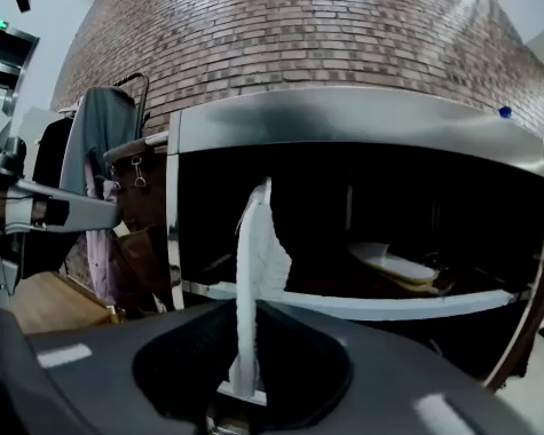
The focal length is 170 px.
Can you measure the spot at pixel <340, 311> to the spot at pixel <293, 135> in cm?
26.3
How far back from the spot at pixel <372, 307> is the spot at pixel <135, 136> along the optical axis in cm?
27.3
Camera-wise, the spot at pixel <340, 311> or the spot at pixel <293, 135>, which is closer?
spot at pixel <293, 135>
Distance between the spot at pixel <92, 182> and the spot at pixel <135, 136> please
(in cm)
24.2
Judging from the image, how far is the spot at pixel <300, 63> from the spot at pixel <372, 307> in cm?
90.2
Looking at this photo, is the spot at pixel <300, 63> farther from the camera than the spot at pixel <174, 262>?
Yes.
